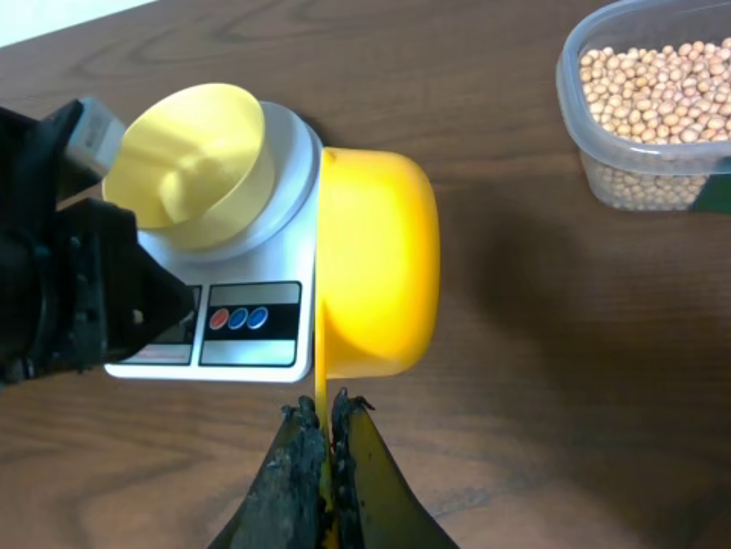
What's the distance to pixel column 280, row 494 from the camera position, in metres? About 0.07 metres.
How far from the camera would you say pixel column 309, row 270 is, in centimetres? 31 centimetres, roughly.
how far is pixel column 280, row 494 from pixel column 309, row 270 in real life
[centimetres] I get 25 centimetres.
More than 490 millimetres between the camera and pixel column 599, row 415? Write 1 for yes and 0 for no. 0
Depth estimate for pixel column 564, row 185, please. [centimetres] 33 centimetres, roughly.
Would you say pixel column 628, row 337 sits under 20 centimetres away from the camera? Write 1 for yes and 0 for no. 0
